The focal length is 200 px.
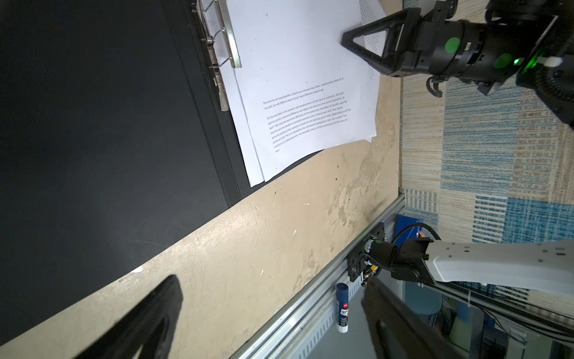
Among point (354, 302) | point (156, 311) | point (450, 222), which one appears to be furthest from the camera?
point (450, 222)

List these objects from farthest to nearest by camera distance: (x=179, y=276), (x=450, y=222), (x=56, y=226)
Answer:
(x=450, y=222), (x=179, y=276), (x=56, y=226)

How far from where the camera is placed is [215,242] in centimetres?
24.2

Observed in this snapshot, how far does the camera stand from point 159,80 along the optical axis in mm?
184

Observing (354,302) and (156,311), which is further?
(354,302)

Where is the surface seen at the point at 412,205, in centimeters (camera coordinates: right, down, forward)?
(48.1, 10.4, 71.1)

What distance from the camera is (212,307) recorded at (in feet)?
0.811

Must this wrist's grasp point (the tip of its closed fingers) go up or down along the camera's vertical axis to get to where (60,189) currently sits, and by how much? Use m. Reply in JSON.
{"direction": "up", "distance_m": 0.040}

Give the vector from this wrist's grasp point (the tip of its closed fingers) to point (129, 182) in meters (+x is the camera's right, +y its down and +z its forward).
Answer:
(-0.129, -0.045, 0.082)

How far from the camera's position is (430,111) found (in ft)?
1.988

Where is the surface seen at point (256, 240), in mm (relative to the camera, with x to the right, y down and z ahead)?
(-30, 88, 284)

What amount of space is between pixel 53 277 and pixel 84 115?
0.384ft

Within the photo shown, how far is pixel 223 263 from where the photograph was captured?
0.252 meters

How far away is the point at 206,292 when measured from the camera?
24.0 centimetres

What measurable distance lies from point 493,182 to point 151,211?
803mm

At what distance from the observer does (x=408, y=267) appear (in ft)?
1.421

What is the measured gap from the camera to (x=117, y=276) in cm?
17.6

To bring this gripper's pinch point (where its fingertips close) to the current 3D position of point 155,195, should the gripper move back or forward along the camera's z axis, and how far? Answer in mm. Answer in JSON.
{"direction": "forward", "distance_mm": 96}

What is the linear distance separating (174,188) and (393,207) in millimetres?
663

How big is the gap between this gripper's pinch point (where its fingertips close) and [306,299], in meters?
0.339

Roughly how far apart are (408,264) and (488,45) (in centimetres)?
38.5

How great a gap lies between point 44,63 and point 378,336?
249 mm

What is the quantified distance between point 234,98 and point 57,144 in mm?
155

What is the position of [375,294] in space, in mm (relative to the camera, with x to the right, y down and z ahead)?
(42, 48, 85)

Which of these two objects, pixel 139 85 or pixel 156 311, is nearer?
pixel 156 311

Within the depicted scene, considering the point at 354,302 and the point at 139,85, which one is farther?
the point at 354,302

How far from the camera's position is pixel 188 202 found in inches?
8.32
